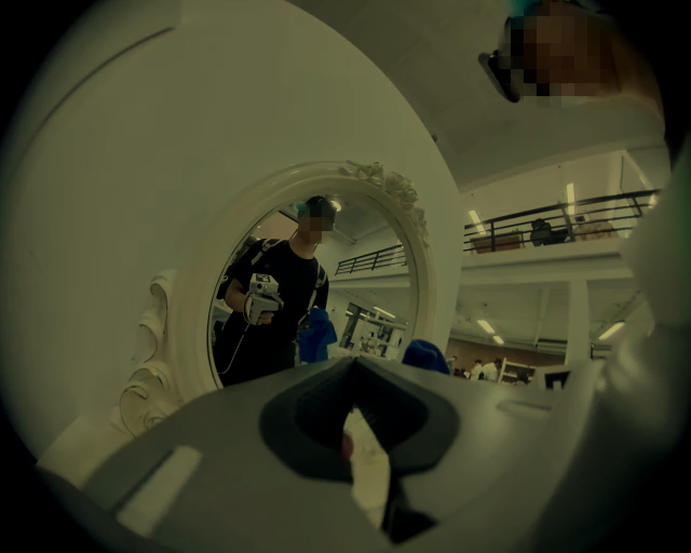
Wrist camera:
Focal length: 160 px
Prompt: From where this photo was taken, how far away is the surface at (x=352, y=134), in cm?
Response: 33.5 cm

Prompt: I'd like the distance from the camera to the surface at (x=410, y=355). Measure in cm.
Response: 15.9 cm

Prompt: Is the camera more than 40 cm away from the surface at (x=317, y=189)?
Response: no

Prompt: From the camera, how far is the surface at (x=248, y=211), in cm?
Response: 20.7 cm

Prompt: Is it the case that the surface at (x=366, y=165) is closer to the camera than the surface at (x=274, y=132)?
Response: no

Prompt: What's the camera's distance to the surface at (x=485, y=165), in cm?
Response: 248.8 cm

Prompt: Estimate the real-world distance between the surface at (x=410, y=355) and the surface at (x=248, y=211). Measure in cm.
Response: 28.4 cm

